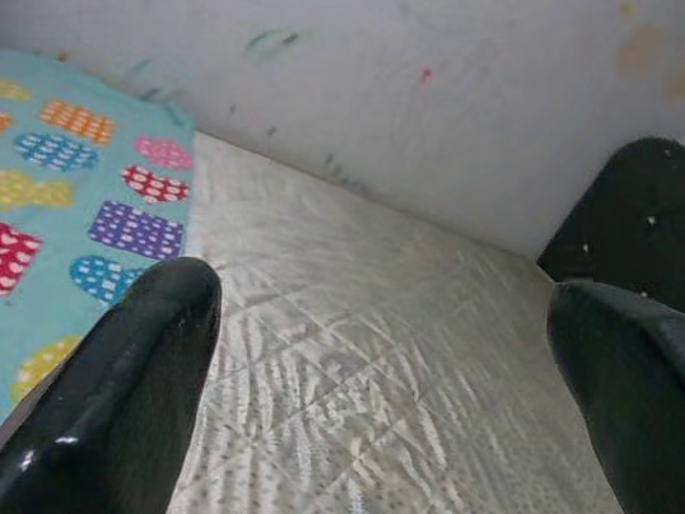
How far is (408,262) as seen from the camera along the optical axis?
1.20m

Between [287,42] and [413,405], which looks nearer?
[413,405]

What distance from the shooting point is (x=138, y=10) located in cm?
114.7

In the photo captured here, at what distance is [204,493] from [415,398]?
14.42 inches

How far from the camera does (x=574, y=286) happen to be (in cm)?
9.6

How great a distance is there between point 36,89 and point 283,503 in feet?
2.96

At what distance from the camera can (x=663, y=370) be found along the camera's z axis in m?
0.07

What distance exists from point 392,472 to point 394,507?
47 millimetres

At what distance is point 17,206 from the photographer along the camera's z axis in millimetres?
690

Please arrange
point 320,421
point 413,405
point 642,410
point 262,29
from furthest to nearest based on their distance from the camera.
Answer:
point 262,29 → point 413,405 → point 320,421 → point 642,410

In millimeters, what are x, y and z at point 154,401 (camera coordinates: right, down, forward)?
(-25, 19, 70)

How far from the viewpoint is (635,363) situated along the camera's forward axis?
0.239ft

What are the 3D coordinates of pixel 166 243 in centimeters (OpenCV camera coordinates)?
(-26.7, -2.0, 79.0)

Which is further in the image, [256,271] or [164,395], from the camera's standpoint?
[256,271]

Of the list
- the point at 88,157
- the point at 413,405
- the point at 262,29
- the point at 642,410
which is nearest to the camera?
the point at 642,410

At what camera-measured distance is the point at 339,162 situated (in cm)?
142.1

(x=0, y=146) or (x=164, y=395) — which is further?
(x=0, y=146)

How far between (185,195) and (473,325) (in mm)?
629

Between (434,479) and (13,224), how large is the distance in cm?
61.5

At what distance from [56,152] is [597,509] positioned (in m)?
1.00

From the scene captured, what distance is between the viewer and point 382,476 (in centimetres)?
59.2

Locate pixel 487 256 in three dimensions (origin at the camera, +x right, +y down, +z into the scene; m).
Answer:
(0.433, -0.001, 1.533)

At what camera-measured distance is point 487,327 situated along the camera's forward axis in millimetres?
1098
